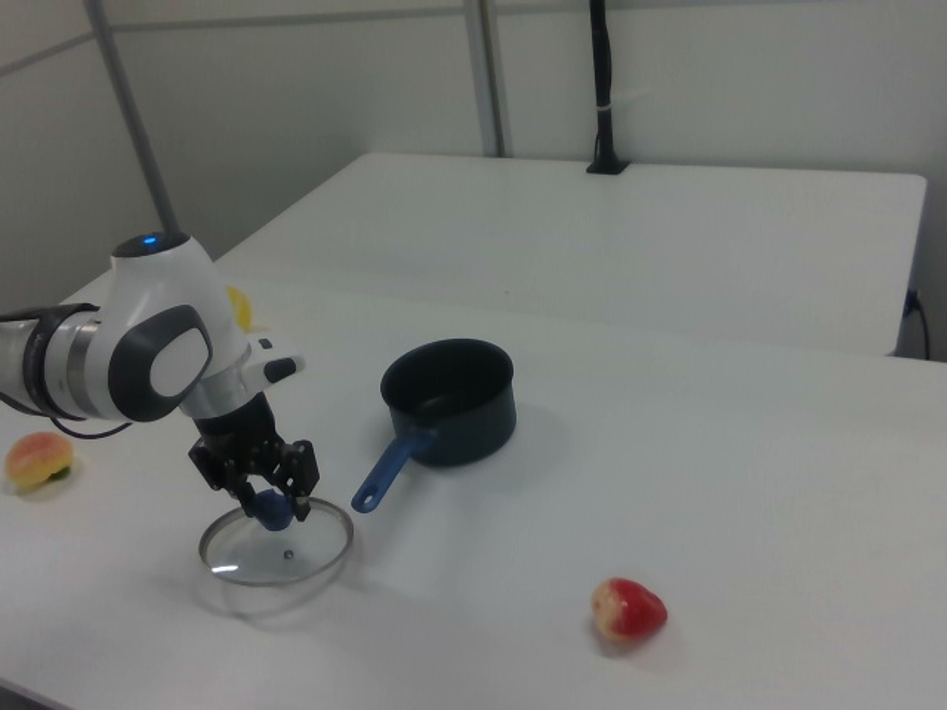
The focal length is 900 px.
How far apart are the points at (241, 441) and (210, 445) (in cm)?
3.5
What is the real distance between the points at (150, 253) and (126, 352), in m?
0.096
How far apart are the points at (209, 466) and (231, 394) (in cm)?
14.8
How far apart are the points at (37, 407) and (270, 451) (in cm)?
22.9
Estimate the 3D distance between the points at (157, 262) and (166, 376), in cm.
10.2
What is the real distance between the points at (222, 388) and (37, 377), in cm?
16.2
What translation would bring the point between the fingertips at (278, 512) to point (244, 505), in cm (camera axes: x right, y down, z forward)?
-3.6, -1.0, -1.0
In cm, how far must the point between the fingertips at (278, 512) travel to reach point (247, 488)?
4.4
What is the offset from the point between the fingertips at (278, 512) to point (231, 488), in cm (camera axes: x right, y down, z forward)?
-4.7, -3.0, -2.4
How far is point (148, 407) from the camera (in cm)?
76.3
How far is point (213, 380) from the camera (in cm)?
85.6
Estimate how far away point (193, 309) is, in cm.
80.7
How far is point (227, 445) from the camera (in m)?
0.907
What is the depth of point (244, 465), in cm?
95.9
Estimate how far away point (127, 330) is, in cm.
75.2
